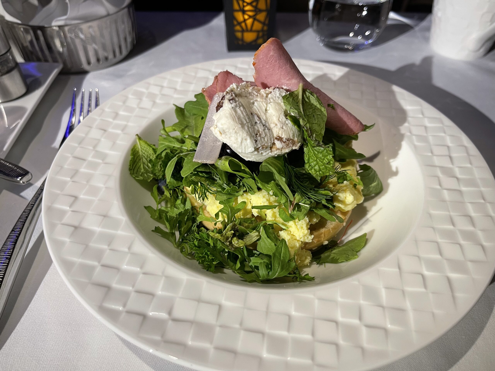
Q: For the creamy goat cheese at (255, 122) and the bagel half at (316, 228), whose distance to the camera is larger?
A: The bagel half
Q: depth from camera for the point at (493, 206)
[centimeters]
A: 26.2 cm
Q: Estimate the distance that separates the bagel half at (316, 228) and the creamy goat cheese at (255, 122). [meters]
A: 0.080 m
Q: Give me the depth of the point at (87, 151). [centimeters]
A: 29.9 cm
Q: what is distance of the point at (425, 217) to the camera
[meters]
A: 0.261 m
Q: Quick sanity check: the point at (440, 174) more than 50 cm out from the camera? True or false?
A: False
